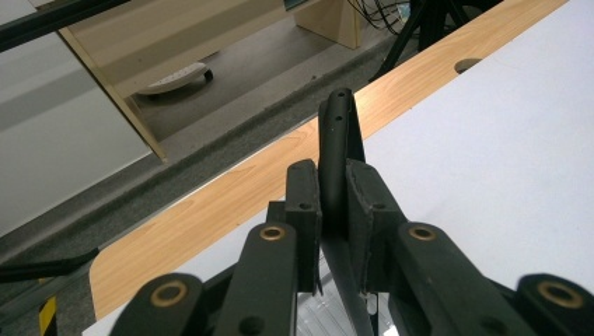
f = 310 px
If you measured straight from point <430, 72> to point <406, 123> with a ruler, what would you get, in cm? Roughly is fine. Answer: That's roughly 14 centimeters.
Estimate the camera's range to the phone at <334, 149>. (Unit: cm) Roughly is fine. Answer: The camera is 11 centimeters from the phone at <334, 149>.
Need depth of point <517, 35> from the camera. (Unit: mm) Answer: 460 millimeters, roughly.
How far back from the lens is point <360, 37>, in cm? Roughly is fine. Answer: Point <360, 37> sits about 174 centimeters away.
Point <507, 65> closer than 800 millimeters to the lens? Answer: yes
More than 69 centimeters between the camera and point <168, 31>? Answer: yes
